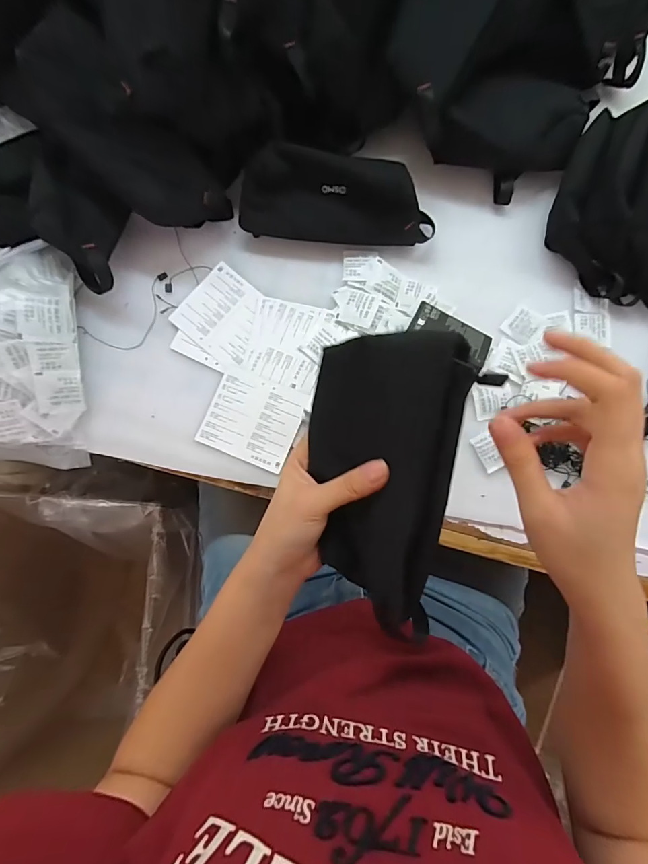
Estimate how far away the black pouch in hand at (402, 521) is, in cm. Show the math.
Edges: (461, 335), (377, 618)
Real span ≈ 19.3 cm
Span in the image = √((461 - 377)² + (618 - 335)²) = 295 px
Focal length ≈ 410 px
Distance = focal length × real span / span in the image = 410 × 19.3 / 295 = 26.8 cm
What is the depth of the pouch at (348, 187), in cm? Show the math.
Edges: (238, 203), (433, 222)
Real span ≈ 21.4 cm
Span in the image = √((433 - 238)² + (222 - 203)²) = 196 px
Distance = focal length × real span / span in the image = 410 × 21.4 / 196 = 44.8 cm
